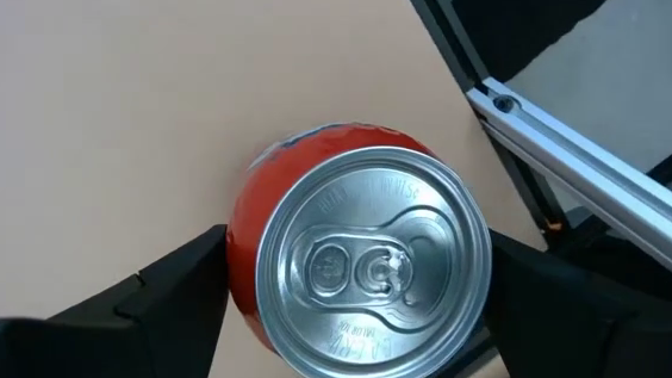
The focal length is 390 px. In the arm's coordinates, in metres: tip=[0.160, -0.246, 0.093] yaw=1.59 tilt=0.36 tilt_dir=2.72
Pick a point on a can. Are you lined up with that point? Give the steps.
Can: at (360, 240)
Spot straight below the gripper: (350, 244)
Gap right in the picture ≈ -0.004 m
Gap up in the picture ≈ 0.005 m
Picture right, in the arm's axes = (cos(yaw), sin(yaw)) = (cos(1.59), sin(1.59)) = (-0.019, 1.000)
Picture up, in the arm's axes = (-sin(yaw), cos(yaw)) = (-1.000, -0.019)
Move = gap right · picture right + gap up · picture up = -0.004 · (-0.019, 1.000) + 0.005 · (-1.000, -0.019) = (-0.005, -0.004) m
Goal = tip + move = (0.160, -0.246) + (-0.005, -0.004) = (0.155, -0.250) m
Distance to move = √((-0.005)² + (-0.004)²) = 0.006 m
Lined up (within 0.02 m)? 0.006 < 0.02, so yes
